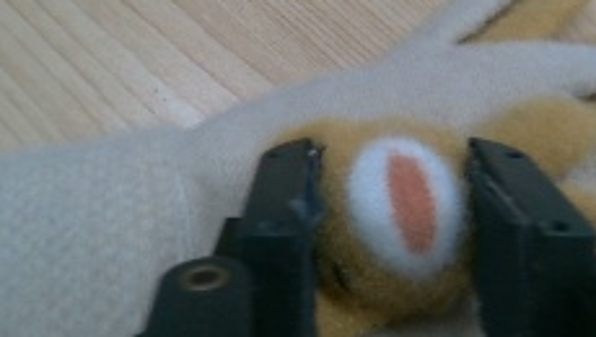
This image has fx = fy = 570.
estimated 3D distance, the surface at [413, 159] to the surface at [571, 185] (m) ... 0.04
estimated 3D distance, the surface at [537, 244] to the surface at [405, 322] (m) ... 0.05
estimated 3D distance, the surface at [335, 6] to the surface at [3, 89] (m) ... 0.10
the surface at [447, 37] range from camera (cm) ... 17
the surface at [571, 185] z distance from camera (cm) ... 12
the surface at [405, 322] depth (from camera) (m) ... 0.11
